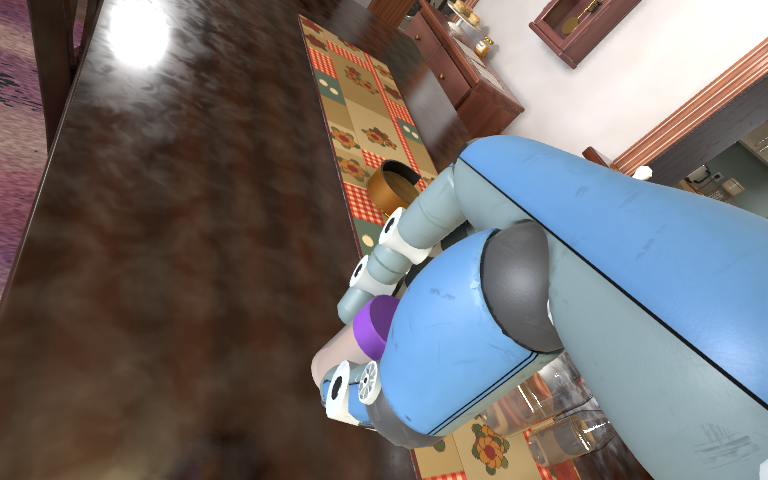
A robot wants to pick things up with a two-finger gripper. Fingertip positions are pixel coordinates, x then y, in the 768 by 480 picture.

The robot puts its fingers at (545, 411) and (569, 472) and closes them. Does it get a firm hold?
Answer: Yes

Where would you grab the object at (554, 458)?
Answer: [[548, 414], [576, 468]]

